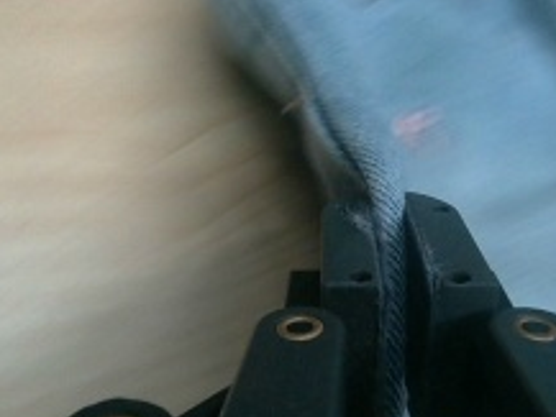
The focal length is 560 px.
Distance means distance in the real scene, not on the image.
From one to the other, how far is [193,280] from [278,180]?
0.041m

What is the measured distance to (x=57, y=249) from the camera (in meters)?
0.142

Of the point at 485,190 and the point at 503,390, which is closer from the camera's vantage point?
the point at 503,390

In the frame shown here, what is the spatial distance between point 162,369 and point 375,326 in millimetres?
71

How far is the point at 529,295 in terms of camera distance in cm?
16.9

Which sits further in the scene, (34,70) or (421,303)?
(34,70)

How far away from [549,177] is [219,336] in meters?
0.131

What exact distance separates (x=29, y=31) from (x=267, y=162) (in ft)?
0.260

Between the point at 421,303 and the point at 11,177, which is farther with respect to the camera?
the point at 11,177

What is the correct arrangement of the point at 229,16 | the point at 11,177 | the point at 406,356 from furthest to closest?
the point at 229,16, the point at 11,177, the point at 406,356

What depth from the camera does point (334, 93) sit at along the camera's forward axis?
12.9 centimetres

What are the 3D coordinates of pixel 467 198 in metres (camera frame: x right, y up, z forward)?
(0.063, 0.003, 0.180)

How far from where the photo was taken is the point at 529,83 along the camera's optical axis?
21.1 cm

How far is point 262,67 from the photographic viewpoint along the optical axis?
0.165m

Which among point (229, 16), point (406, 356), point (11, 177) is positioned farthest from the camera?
point (229, 16)

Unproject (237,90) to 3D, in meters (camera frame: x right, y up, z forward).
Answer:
(-0.012, 0.037, 0.180)

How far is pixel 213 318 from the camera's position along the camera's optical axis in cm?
14.2

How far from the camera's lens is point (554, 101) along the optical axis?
0.691 feet

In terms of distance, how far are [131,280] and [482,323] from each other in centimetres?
9.3

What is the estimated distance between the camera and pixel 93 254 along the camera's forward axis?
143mm

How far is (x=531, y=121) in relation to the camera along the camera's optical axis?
20.3 centimetres

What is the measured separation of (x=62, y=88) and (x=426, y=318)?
129mm

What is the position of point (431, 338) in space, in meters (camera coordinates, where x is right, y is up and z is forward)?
(0.022, -0.019, 0.078)
